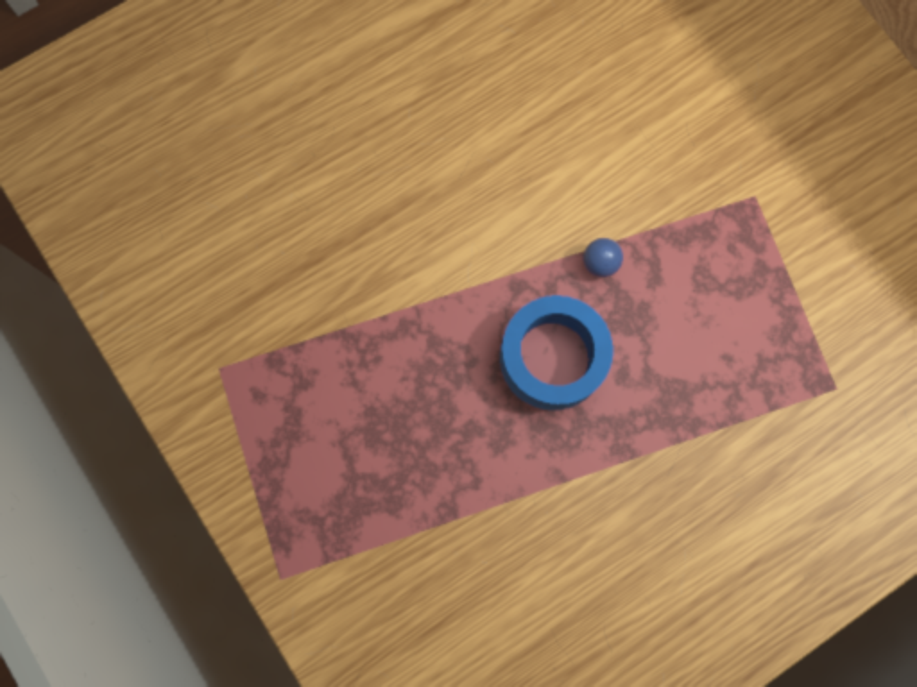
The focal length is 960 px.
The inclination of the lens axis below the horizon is 78 deg.
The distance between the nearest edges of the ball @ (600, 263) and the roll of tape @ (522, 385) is 0.04 m.
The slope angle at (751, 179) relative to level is 0 deg.
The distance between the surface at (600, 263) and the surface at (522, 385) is 0.16 m.
